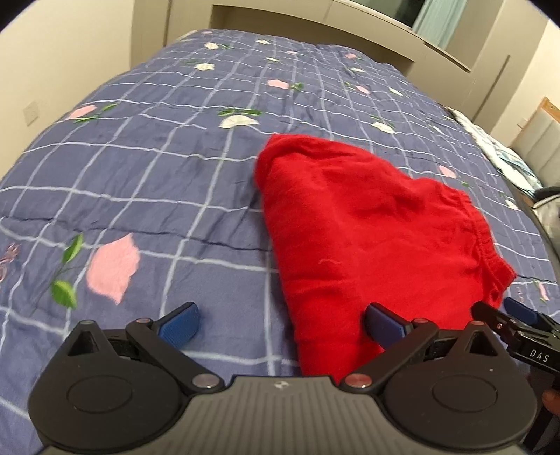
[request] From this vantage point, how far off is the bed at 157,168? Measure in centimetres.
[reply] 22 centimetres
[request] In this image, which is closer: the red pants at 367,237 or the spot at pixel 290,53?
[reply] The red pants at 367,237
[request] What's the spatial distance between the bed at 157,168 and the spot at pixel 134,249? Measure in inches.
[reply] 4 inches
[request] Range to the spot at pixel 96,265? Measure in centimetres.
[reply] 15 centimetres
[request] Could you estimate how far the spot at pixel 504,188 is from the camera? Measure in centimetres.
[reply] 46 centimetres
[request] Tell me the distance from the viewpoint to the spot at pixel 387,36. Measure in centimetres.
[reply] 116 centimetres
